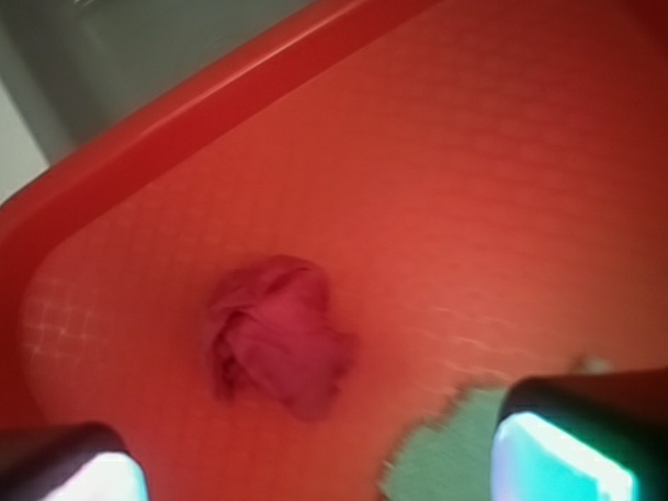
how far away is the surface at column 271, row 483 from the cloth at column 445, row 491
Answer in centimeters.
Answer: approximately 5.5 cm
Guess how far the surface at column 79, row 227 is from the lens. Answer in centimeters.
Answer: approximately 15.6 cm
